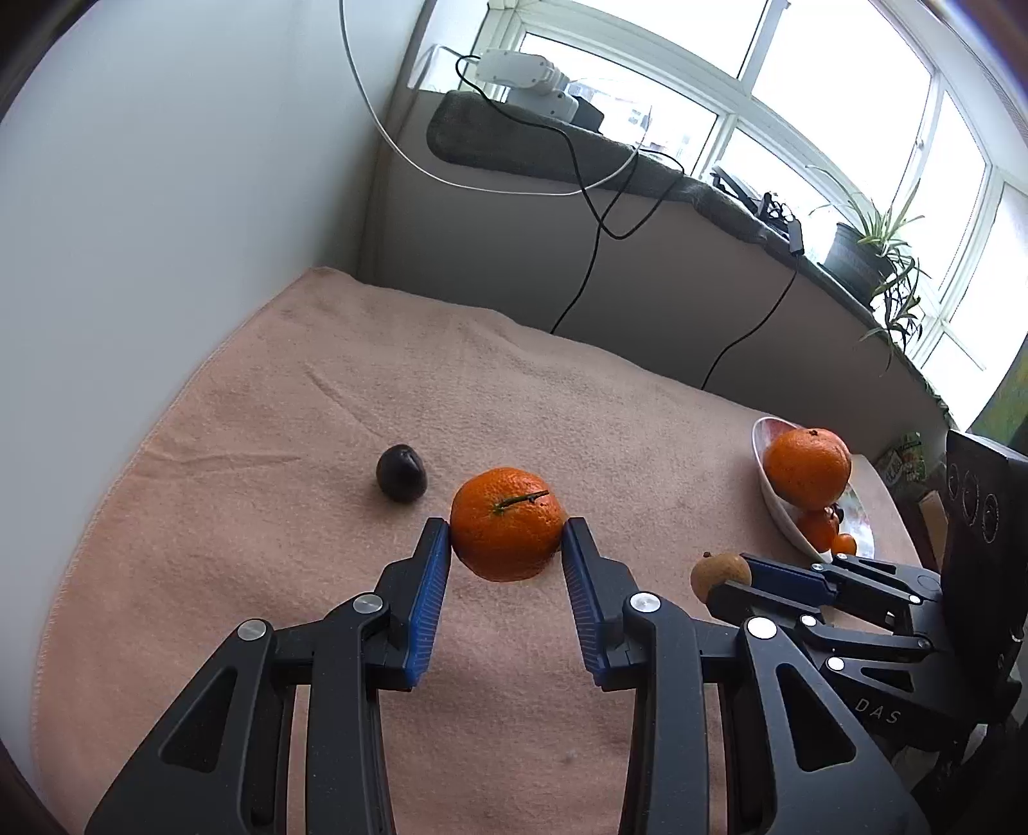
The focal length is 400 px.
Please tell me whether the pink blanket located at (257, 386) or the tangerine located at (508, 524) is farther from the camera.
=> When the pink blanket located at (257, 386) and the tangerine located at (508, 524) are compared by camera distance, the farther is the pink blanket.
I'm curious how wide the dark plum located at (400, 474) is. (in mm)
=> For the dark plum located at (400, 474), the width is 24 mm.
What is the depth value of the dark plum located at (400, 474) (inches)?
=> The range from the camera to the dark plum located at (400, 474) is 7.0 in.
